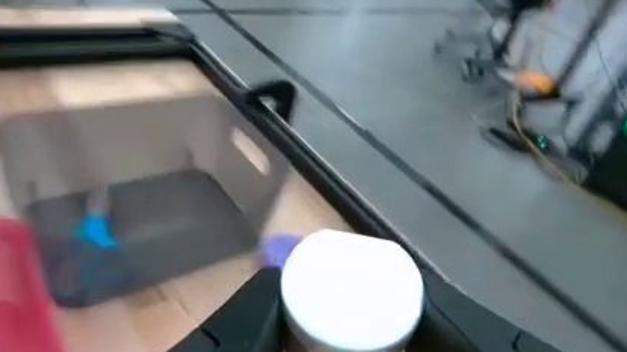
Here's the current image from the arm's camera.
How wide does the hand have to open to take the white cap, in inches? 1.0
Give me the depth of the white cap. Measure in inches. 3.6
